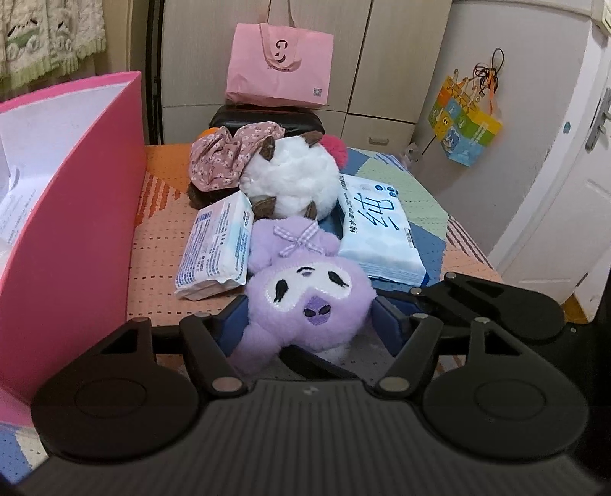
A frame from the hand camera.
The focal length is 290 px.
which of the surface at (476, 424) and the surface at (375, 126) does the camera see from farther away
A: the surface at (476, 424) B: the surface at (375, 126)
B
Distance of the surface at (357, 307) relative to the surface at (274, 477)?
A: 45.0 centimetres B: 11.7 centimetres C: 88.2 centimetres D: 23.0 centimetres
B
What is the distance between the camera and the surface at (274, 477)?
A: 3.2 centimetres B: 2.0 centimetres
A
